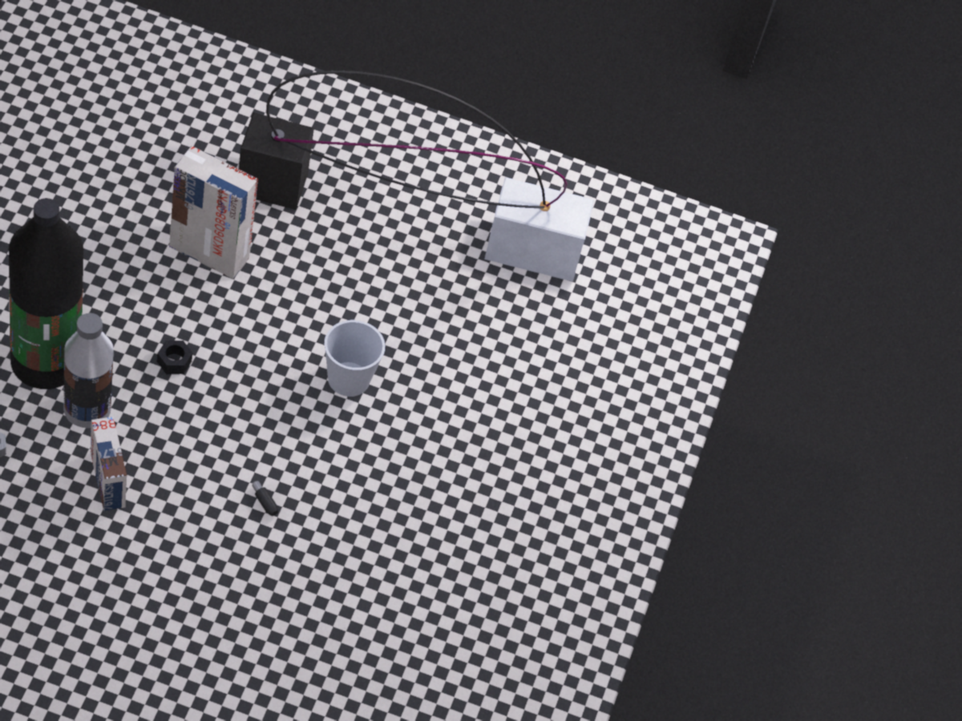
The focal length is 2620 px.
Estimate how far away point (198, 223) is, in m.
3.348
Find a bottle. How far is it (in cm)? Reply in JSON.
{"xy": [87, 372], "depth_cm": 314.4}
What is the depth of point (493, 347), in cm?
339.9
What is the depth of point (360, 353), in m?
3.334
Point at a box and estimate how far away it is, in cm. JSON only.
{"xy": [212, 211], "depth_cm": 331.5}
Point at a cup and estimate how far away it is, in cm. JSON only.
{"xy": [353, 356], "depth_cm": 334.0}
